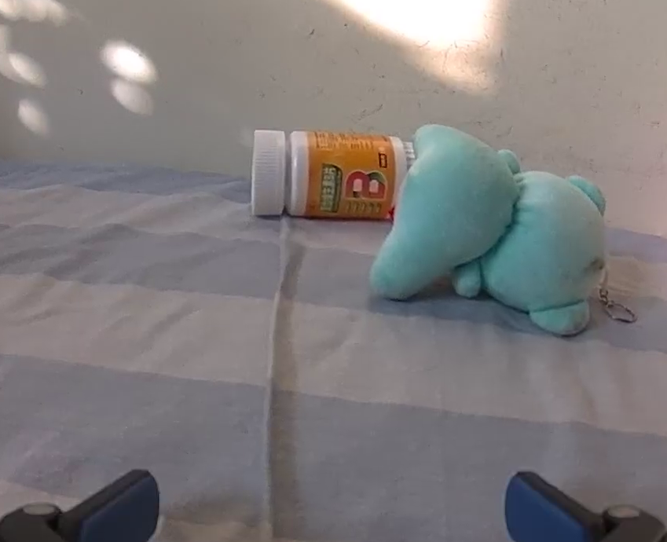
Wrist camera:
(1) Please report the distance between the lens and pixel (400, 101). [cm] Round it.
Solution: 40 centimetres
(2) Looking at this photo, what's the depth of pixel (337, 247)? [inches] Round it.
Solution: 12 inches
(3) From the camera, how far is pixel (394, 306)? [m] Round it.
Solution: 0.27 metres
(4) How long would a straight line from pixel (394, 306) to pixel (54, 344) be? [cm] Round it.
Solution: 15 centimetres
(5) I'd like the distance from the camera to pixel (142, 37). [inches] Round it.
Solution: 15 inches
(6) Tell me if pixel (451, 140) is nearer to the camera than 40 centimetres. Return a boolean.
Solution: True
